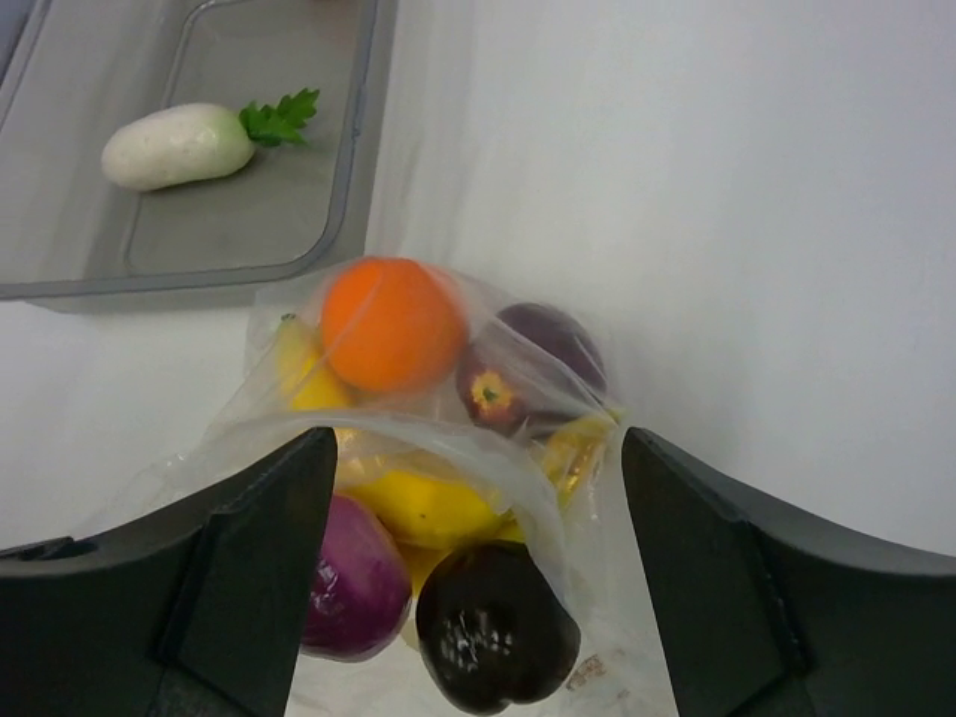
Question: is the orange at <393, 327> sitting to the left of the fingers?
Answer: Yes.

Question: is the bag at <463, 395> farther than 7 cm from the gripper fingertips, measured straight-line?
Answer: Yes.

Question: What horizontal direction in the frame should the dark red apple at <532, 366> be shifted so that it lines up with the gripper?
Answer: Left.

